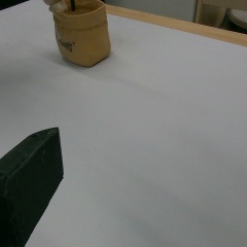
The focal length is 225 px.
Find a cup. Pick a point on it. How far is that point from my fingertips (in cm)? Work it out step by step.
Where the fingertips would meet: at (154, 136), depth: about 11.2 cm
Cup: at (79, 35), depth: about 30.4 cm
Ahead = object depth - fingertip depth = 30.4 - 11.2 = 19.2 cm
Right of the fingertips: about -8.7 cm
Down from the fingertips: about -12.6 cm
Total distance = sqrt(ahead^2 + right^2 + down^2) = sqrt(19.2^2 + (-8.7)^2 + (-12.6)^2) = 24.6 cm
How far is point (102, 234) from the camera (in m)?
0.170
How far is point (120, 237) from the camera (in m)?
0.168
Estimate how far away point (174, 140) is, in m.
0.233
